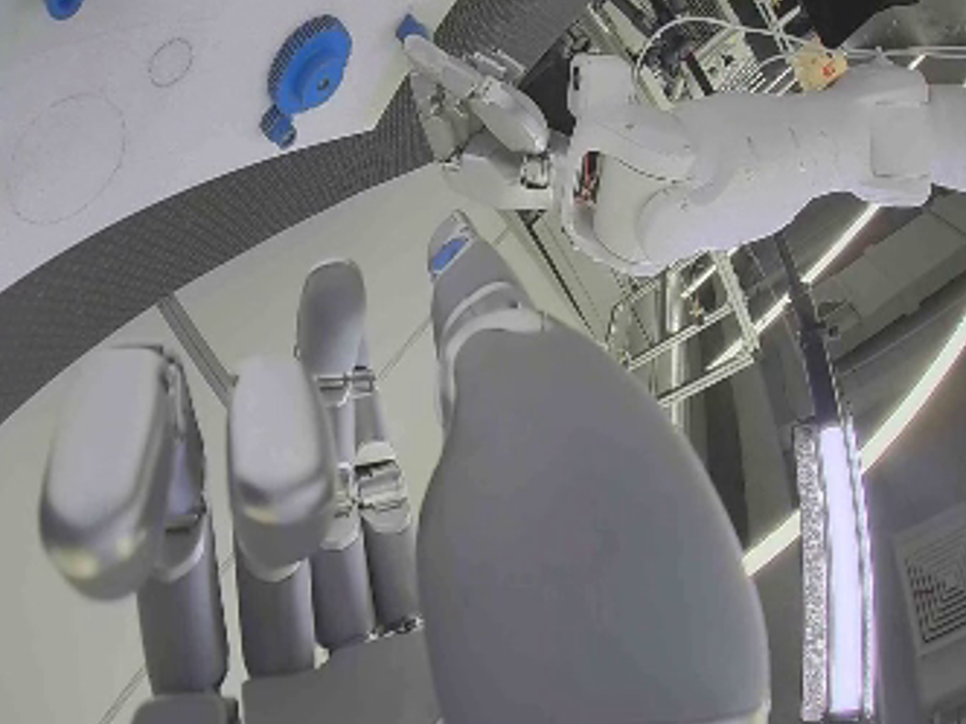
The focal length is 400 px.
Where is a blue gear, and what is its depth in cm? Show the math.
Location: (309, 65)
Opposite edges: (281, 110), (339, 23)
Span in pixels = √((339 - 281)² + (110 - 23)²) = 105 px
Actual span ≈ 5.9 cm
Distance = focal length · actual span / span in pixels = 400 · 5.9 / 105 = 22.5 cm
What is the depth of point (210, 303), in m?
1.029
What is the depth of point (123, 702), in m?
0.679
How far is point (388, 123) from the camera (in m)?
0.414
